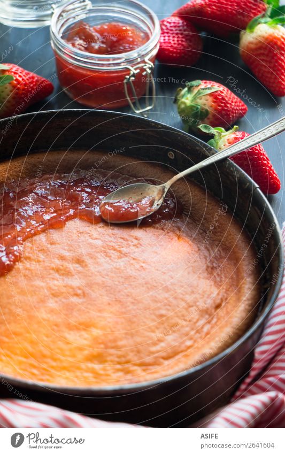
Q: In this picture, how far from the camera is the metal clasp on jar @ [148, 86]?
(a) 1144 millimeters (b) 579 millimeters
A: (b) 579 millimeters
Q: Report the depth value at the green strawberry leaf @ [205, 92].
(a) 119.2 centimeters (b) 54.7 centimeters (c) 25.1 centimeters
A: (b) 54.7 centimeters
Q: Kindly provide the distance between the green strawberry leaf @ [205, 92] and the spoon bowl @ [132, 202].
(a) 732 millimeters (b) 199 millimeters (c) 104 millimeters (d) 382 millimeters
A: (c) 104 millimeters
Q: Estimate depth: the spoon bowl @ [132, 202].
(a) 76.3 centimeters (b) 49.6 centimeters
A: (b) 49.6 centimeters
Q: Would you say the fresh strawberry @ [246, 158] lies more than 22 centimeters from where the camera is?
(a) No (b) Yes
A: (b) Yes
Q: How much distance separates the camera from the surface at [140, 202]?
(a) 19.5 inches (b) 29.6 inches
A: (a) 19.5 inches
